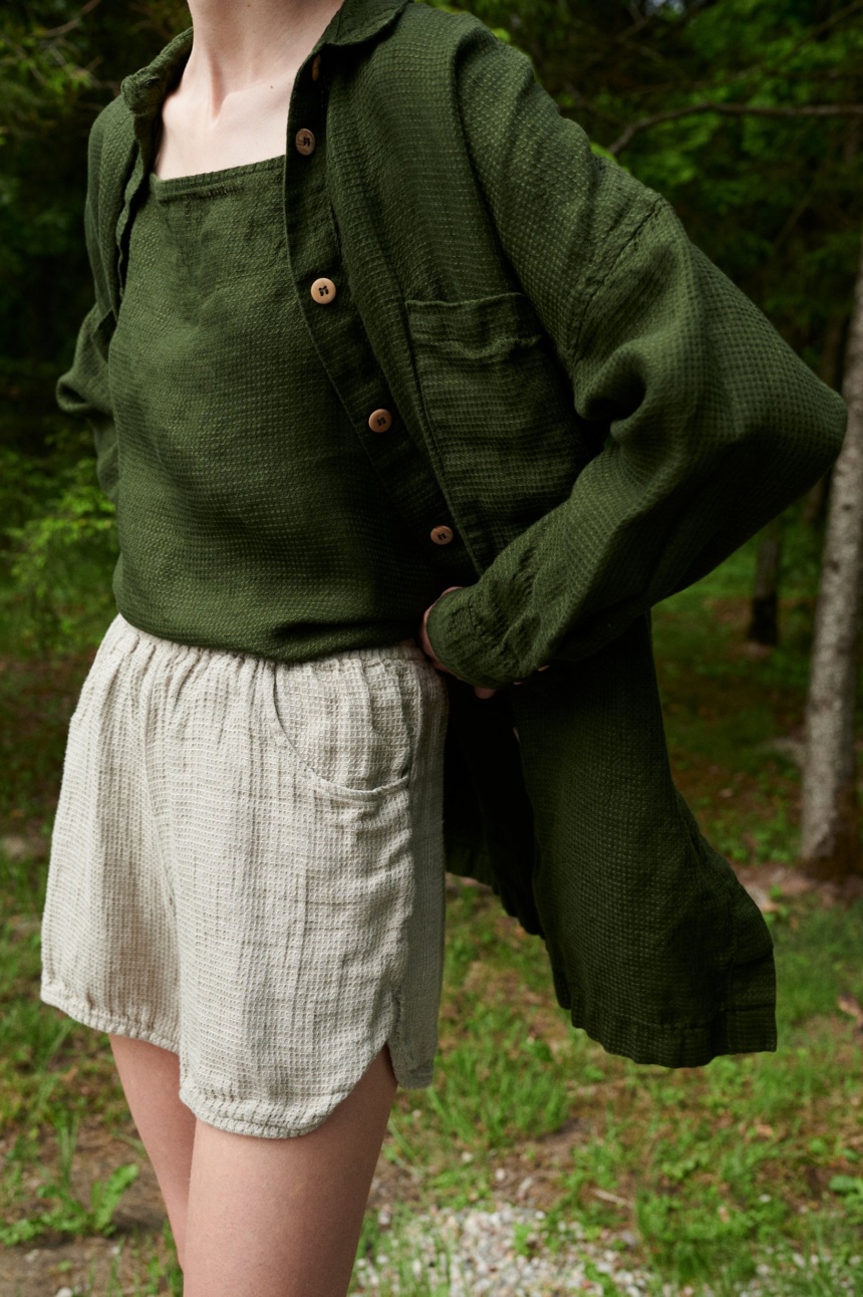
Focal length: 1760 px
The shirt placket seen at (351,333) — how wide is it in reality? Answer in centimetres. Spell it out.
Four centimetres.
What's the distance to the shirt placket seen at (351,333) from the camera position? Answer in centimetres. Spell it out.
One hundred twenty-seven centimetres.
The green linen top seen at (241,441) is how far from the camera? Answer in centimetres. Spell it out.
One hundred thirty centimetres.
